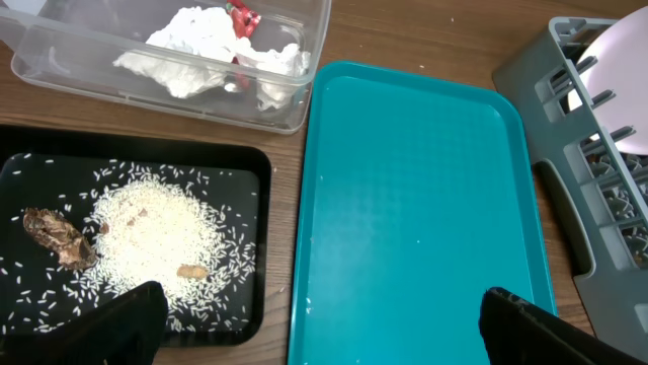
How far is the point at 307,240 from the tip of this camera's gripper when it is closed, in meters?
0.255

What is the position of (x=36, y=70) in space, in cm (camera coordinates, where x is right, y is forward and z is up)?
(-30.6, 34.6, 12.0)

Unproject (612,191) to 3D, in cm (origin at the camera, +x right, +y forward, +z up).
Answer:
(32.6, 36.9, -0.9)

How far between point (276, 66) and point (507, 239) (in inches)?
13.83

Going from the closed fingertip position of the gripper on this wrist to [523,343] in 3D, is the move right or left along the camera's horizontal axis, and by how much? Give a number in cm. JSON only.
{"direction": "right", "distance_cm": 4.8}

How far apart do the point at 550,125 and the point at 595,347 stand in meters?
0.454

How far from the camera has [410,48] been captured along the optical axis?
0.492 m

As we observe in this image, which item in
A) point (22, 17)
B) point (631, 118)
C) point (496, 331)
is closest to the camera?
point (496, 331)

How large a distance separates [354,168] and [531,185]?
238 mm

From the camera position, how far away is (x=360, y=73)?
17.39 inches

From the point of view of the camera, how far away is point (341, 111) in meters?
0.422

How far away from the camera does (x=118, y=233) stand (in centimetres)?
31.3

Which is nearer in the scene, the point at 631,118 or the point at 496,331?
the point at 496,331

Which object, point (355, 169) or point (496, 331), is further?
point (355, 169)

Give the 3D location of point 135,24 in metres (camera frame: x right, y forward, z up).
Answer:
(-0.234, 0.401, 0.195)

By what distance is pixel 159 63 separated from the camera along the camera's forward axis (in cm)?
32.8

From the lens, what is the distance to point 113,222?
31.6 cm

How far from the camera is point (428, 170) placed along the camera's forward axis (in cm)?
41.7

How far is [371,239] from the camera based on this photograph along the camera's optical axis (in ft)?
1.210

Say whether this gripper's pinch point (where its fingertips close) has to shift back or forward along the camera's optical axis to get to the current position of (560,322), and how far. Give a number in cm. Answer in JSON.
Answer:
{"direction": "back", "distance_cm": 2.5}

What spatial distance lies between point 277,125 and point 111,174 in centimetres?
18.2

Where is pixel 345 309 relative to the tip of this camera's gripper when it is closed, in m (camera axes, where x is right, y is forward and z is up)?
(0.022, 0.241, -0.096)

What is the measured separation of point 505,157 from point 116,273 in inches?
19.02

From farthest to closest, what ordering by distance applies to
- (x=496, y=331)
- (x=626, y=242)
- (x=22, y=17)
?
(x=626, y=242) → (x=22, y=17) → (x=496, y=331)

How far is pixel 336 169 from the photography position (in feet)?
1.280

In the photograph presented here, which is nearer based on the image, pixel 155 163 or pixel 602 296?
pixel 155 163

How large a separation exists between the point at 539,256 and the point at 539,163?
13.1cm
